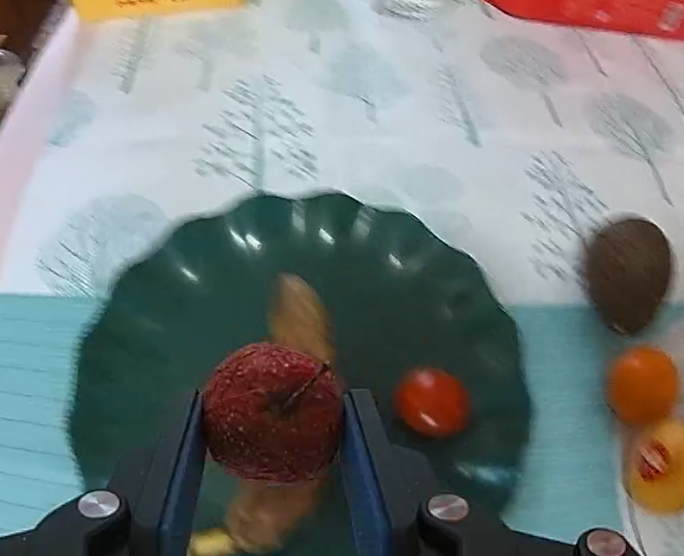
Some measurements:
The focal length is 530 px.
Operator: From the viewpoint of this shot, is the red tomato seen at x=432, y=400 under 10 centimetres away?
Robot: No
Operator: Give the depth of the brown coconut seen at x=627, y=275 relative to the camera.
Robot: 27.9 centimetres
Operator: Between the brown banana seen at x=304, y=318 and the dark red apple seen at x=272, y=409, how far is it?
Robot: 16.1 centimetres
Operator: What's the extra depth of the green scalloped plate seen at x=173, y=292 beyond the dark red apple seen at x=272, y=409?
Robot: 19.0 centimetres
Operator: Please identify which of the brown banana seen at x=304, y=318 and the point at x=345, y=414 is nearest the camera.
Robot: The point at x=345, y=414
